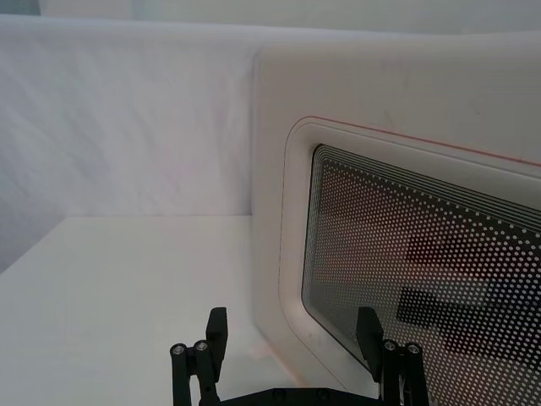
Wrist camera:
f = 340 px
> Which object, the spot at <193, 111> or the spot at <382, 353>, has more distance to the camera? Reply in plain English.
The spot at <193, 111> is the more distant one.
> Please compare the spot at <275, 117> and the spot at <521, 84> and say which is nearer to the camera. Reply in plain English.
The nearer one is the spot at <521, 84>.
> From where this photo was taken, how far away is the spot at <215, 238>? Reply in plain English.
Estimated at 0.494m.
> I'd like the distance from the camera to the spot at <214, 321>. Reply in plain English.
About 0.162m.
> Range to the spot at <108, 304>? Reply in plain English.
Roughly 0.350m from the viewpoint.
